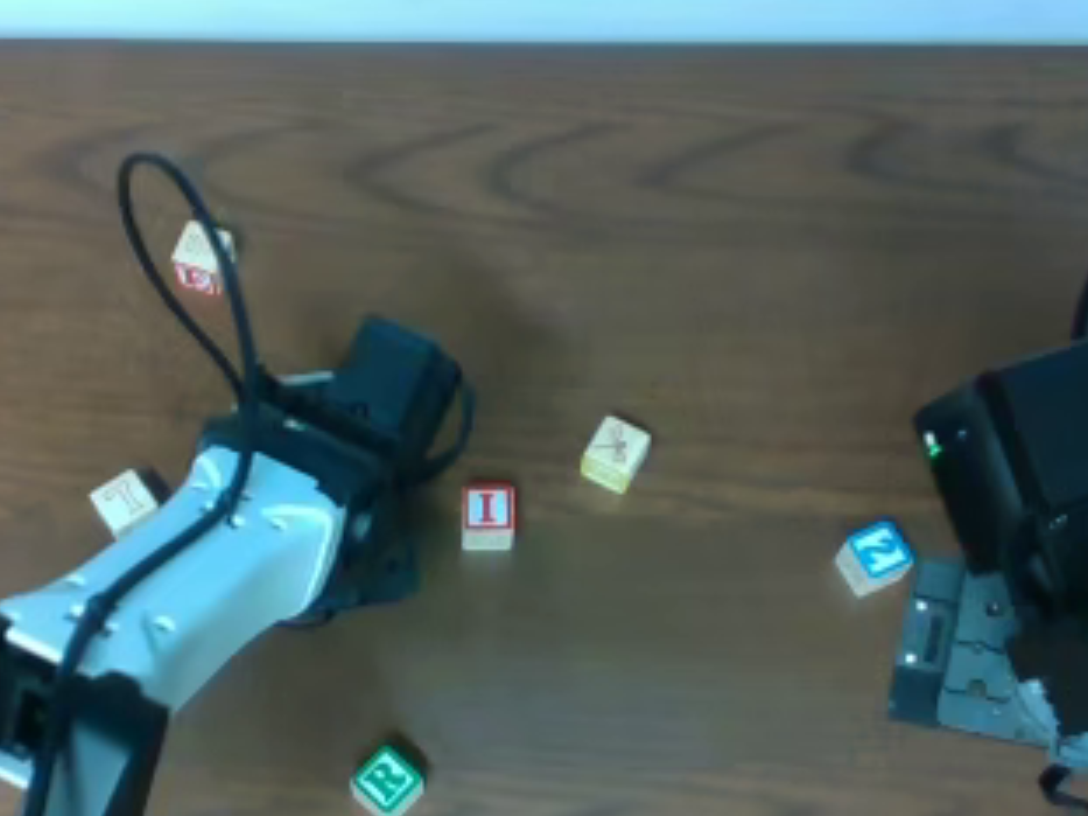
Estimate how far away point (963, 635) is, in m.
0.613
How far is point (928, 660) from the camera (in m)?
0.636
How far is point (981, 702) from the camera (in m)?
0.609
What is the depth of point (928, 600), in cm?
63.8
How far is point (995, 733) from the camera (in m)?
0.607
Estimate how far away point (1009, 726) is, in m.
0.606
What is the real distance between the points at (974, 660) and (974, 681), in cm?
0.8
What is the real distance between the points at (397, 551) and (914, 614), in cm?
30.3
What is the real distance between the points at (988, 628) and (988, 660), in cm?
1.2
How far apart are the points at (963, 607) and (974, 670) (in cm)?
2.4
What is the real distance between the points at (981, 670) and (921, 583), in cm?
4.7
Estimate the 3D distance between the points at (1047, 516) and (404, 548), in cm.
42.0
